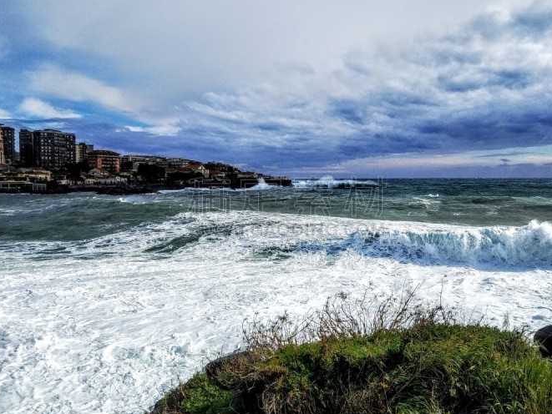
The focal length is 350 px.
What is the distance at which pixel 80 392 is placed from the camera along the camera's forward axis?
4.79m

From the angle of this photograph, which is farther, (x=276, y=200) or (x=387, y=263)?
(x=276, y=200)

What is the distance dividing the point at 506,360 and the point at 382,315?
1615 mm

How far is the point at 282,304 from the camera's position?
8.15 meters

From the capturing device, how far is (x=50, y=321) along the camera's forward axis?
705cm

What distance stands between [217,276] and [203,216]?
14204 mm

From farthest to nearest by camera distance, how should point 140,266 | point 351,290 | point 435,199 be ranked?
point 435,199 > point 140,266 > point 351,290

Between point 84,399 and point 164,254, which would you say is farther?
point 164,254

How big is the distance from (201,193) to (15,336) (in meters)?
56.5

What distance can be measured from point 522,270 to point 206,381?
11.5m

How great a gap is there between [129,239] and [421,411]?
16056 mm

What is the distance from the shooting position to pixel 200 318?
7.30 m

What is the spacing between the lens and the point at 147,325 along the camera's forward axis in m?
6.98

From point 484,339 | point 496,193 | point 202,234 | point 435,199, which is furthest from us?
point 496,193

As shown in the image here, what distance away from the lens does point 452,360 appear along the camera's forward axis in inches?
114

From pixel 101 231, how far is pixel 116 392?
51.5ft

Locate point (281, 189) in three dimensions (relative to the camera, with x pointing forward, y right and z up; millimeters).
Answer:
(77399, 1156, 3905)

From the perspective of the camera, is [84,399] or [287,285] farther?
[287,285]

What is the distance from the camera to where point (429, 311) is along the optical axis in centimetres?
479

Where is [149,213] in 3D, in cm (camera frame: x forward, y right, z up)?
(2617, -931, -49)

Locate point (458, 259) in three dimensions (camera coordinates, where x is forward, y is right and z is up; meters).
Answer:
(12.86, 6.81, -1.96)

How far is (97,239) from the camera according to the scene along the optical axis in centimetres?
1671

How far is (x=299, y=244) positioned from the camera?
15.1m
